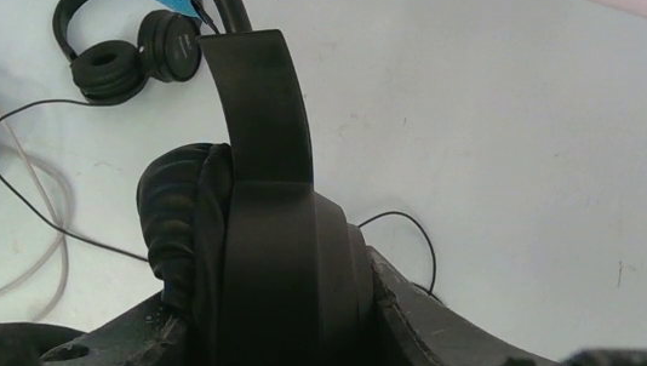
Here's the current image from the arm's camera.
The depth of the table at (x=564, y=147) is 54 centimeters.
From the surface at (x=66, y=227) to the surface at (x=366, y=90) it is 32 centimeters.
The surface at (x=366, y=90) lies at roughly 55 centimeters from the camera.
